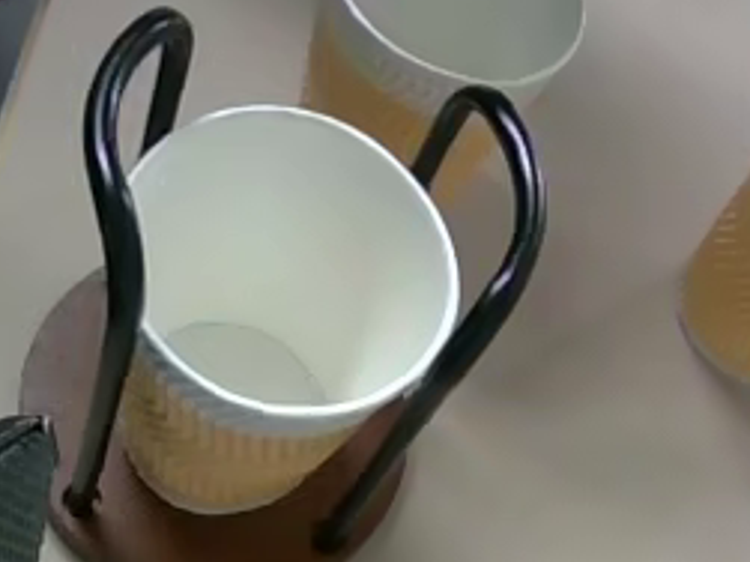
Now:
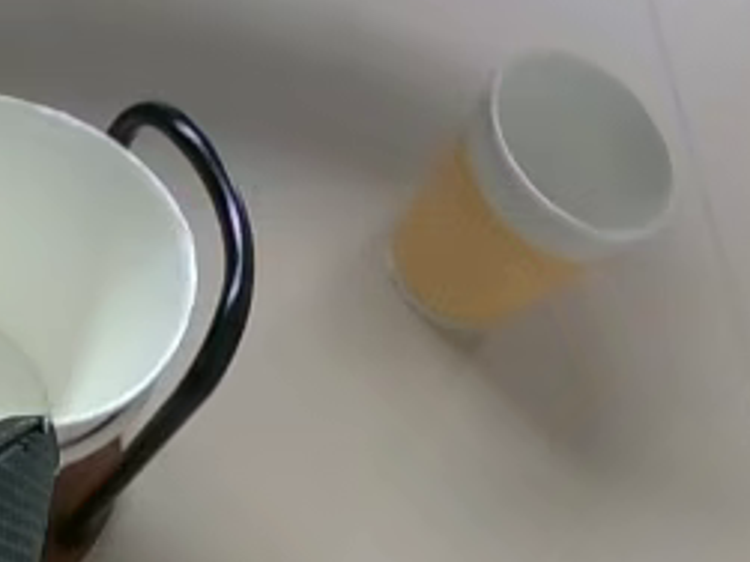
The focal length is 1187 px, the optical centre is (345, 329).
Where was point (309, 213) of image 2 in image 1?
[600, 257]
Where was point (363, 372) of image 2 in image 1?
[641, 427]
